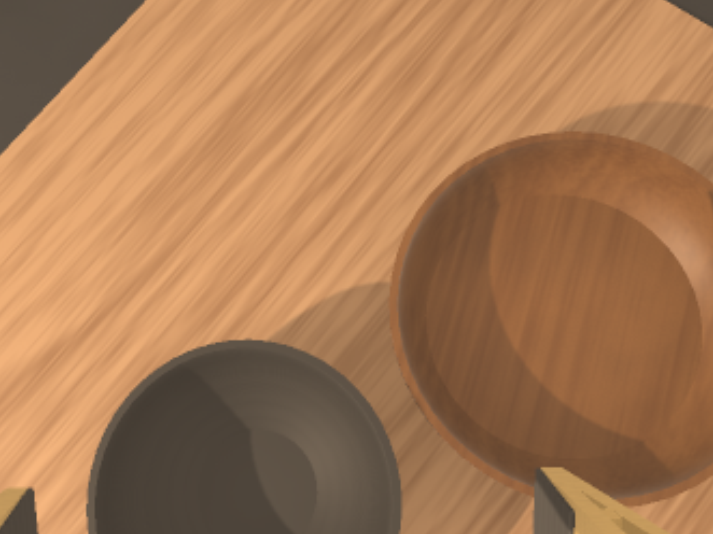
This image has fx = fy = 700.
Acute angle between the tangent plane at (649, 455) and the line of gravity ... 41 deg
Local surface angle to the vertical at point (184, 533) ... 54 deg
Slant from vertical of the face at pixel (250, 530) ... 90 deg
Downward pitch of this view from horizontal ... 76 deg
